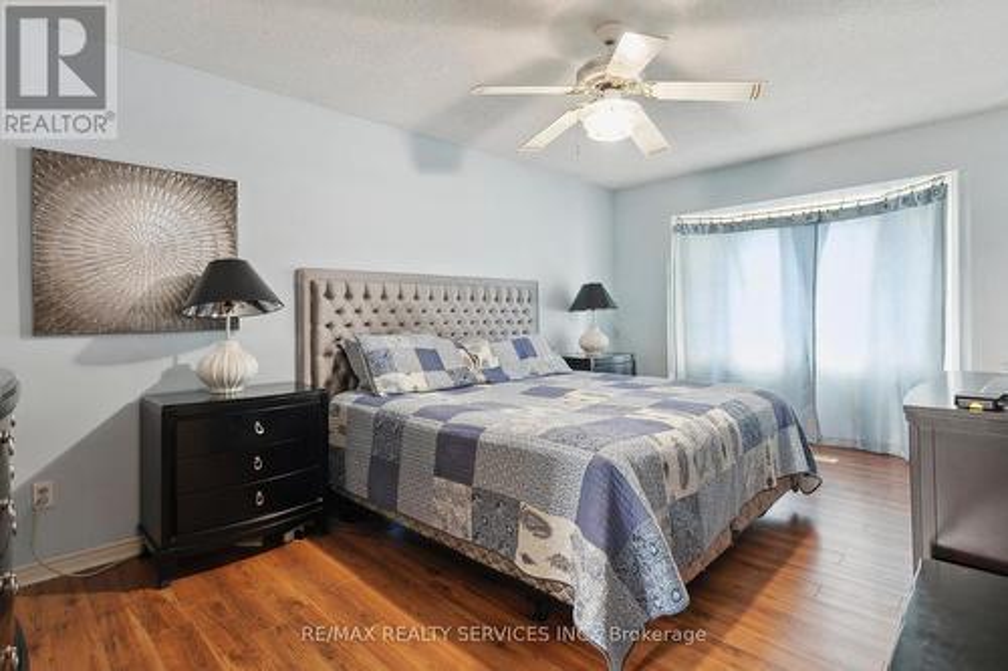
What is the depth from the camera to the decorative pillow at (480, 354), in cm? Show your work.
Edge pixels: (469, 335), (494, 368)
Actual size parallel to the image plane ≈ 28.0 cm
Size in pixels = √((494 − 469)² + (368 − 335)²) = 41 px
Focal length ≈ 510 px
Distance from the camera = focal length × actual size ÷ size in pixels = 510 × 28.0 ÷ 41 = 348.3 cm
